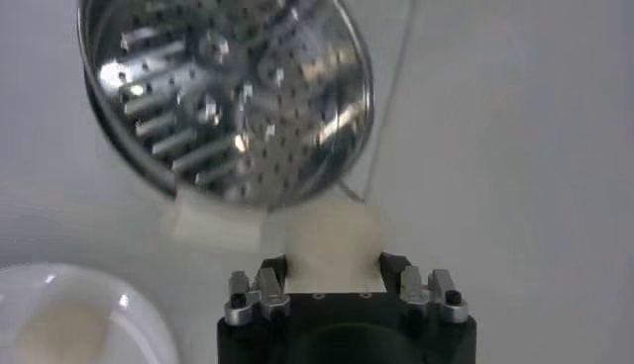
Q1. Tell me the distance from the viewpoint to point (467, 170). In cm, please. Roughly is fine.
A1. 49

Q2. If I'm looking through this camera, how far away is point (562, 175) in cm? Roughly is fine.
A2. 37

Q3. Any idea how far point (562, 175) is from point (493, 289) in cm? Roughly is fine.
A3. 15

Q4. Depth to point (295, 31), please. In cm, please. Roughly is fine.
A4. 42

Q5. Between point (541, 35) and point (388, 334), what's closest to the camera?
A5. point (388, 334)

